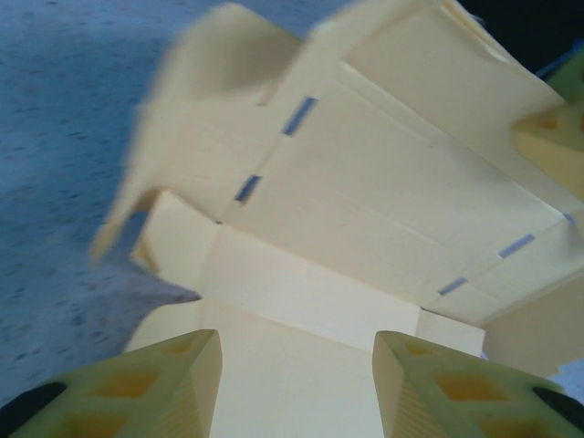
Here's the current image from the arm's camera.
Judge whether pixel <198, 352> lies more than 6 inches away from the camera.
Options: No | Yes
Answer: No
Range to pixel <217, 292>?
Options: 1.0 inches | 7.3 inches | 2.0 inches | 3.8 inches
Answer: 7.3 inches
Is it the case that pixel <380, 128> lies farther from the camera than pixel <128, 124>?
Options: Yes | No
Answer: No
